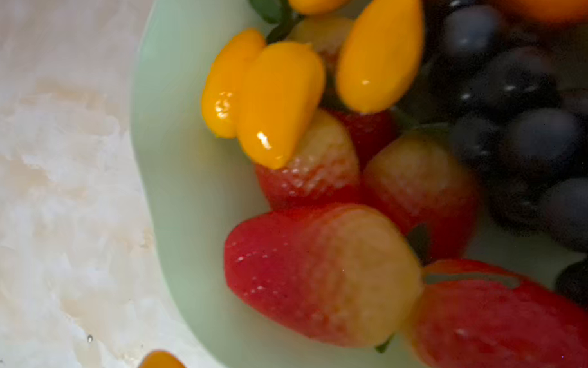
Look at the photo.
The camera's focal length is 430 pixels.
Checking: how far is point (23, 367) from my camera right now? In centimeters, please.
22.0 centimeters
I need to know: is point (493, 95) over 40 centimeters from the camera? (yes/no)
no
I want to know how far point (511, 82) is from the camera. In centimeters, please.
14.8 centimeters
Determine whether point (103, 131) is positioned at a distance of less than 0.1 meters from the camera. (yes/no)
no
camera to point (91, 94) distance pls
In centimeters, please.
22.6 centimeters
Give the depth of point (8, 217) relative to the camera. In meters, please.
0.229 meters
